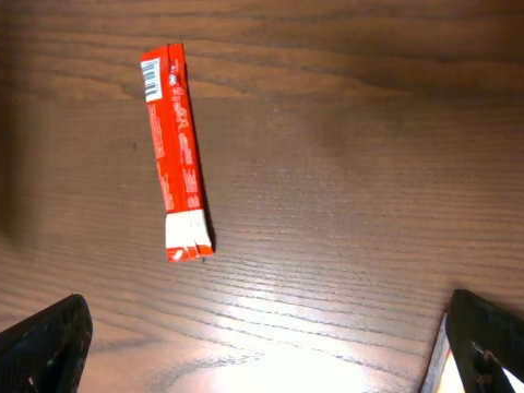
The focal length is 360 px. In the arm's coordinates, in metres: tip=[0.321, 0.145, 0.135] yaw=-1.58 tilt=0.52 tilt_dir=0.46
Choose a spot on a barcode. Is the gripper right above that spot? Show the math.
Barcode: pixel (150, 66)
Where the gripper would land: (317, 254)
Gap right in the picture ≈ -0.121 m
Gap up in the picture ≈ 0.135 m
Picture right, in the arm's axes = (cos(yaw), sin(yaw)) = (cos(-1.58), sin(-1.58)) = (-0.009, -1.000)
Picture up, in the arm's axes = (-sin(yaw), cos(yaw)) = (1.000, -0.009)
Move = gap right × picture right + gap up × picture up = -0.121 × (-0.009, -1.000) + 0.135 × (1.000, -0.009) = (0.136, 0.120) m
New position = tip + move = (0.321, 0.145) + (0.136, 0.120) = (0.457, 0.265) m
Distance to move = √(0.136² + 0.120²) = 0.181 m
Lined up (within 0.02 m)? 0.181 ≥ 0.02, so no
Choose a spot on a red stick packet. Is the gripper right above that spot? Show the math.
Red stick packet: pixel (189, 245)
Where the gripper would land: (317, 254)
Gap right in the picture ≈ -0.090 m
Gap up in the picture ≈ 0.003 m
Picture right, in the arm's axes = (cos(yaw), sin(yaw)) = (cos(-1.58), sin(-1.58)) = (-0.009, -1.000)
Picture up, in the arm's axes = (-sin(yaw), cos(yaw)) = (1.000, -0.009)
Move = gap right × picture right + gap up × picture up = -0.090 × (-0.009, -1.000) + 0.003 × (1.000, -0.009) = (0.004, 0.090) m
New position = tip + move = (0.321, 0.145) + (0.004, 0.090) = (0.325, 0.235) m
Distance to move = √(0.004² + 0.090²) = 0.090 m
Lined up (within 0.02 m)? 0.090 ≥ 0.02, so no
